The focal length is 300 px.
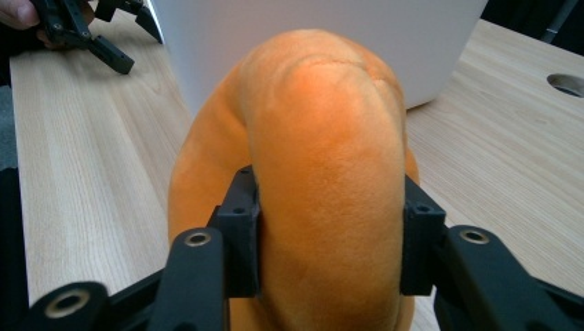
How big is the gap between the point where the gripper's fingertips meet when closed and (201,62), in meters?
0.10

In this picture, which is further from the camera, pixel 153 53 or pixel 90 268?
pixel 153 53

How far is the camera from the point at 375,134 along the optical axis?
0.222 feet

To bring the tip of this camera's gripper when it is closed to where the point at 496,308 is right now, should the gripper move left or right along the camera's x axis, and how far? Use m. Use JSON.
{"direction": "right", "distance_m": 0.024}

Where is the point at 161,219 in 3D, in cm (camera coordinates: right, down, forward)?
(-9.0, 3.8, 20.8)

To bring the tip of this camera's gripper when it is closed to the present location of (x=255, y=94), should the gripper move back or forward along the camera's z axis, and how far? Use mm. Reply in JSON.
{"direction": "back", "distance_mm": 33}

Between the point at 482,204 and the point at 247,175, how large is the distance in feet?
0.66

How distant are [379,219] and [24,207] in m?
0.26

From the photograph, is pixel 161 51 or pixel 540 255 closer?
pixel 540 255

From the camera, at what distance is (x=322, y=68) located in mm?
70

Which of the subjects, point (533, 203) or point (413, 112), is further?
point (413, 112)

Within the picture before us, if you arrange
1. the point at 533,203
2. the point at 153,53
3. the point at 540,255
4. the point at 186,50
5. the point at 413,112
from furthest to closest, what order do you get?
1. the point at 153,53
2. the point at 413,112
3. the point at 533,203
4. the point at 540,255
5. the point at 186,50

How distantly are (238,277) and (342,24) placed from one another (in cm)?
16.1

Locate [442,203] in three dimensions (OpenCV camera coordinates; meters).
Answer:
(0.111, 0.028, 0.219)

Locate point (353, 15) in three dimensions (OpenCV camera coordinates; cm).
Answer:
(3.7, -9.0, 17.9)

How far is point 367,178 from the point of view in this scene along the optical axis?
6.6cm

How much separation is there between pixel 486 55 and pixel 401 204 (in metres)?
0.40

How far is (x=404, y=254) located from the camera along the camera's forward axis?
0.242ft

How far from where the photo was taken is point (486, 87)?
1.066 ft

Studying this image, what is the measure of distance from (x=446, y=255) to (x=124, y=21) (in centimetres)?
52.7

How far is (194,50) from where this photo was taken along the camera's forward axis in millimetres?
164

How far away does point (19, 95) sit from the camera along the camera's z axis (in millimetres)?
310

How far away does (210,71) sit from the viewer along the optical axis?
17.2 cm

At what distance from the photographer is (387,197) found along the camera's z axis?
0.224 feet

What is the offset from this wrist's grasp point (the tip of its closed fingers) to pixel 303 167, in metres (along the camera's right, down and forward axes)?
(-0.006, -0.006, -0.046)

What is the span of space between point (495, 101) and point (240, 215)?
0.34 metres

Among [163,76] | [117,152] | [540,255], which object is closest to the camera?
[540,255]
